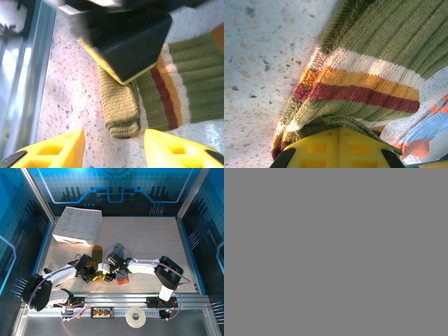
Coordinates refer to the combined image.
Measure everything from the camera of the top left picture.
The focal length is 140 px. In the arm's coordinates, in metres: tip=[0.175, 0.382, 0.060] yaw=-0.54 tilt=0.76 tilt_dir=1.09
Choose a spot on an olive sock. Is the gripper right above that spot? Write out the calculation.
Olive sock: pixel (120, 105)
Spot straight below the gripper: (116, 134)
Gap right in the picture ≈ 0.004 m
Gap up in the picture ≈ 0.025 m
Picture right, in the arm's axes = (cos(yaw), sin(yaw)) = (cos(-0.54), sin(-0.54)) = (0.858, -0.514)
Picture up, in the arm's axes = (-sin(yaw), cos(yaw)) = (0.514, 0.858)
Move = gap right · picture right + gap up · picture up = 0.004 · (0.858, -0.514) + 0.025 · (0.514, 0.858) = (0.016, 0.019) m
New position = tip + move = (0.175, 0.382) + (0.016, 0.019) = (0.191, 0.401) m
Length of the move = √(0.016² + 0.019²) = 0.025 m
Lined up (within 0.02 m)? 0.025 ≥ 0.02, so no
